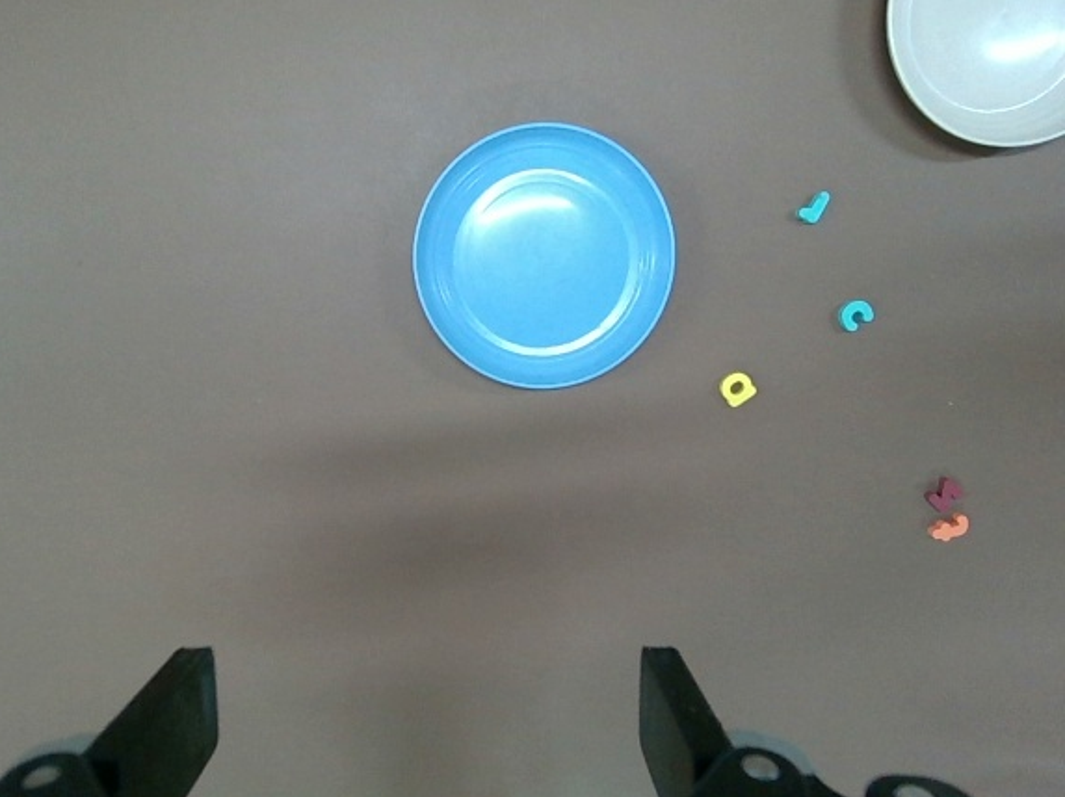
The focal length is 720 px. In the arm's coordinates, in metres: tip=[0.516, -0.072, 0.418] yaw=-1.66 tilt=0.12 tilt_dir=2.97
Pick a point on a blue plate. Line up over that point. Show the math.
Blue plate: at (541, 251)
Going straight down, the gripper lands at: (467, 364)
Offset right in the picture ~ 0.059 m
Offset up in the picture ~ 0.084 m
Picture right, in the arm's axes = (cos(yaw), sin(yaw)) = (cos(-1.66), sin(-1.66)) = (-0.089, -0.996)
Picture up, in the arm's axes = (-sin(yaw), cos(yaw)) = (0.996, -0.089)
Move = offset right * picture right + offset up * picture up = 0.059 * (-0.089, -0.996) + 0.084 * (0.996, -0.089) = (0.078, -0.066) m
Goal = tip + move = (0.516, -0.072) + (0.078, -0.066) = (0.594, -0.138) m
Distance to move = sqrt(0.078**2 + (-0.066)**2) = 0.102 m
Already lined up (within 0.02 m)? 0.102 >= 0.02, so no
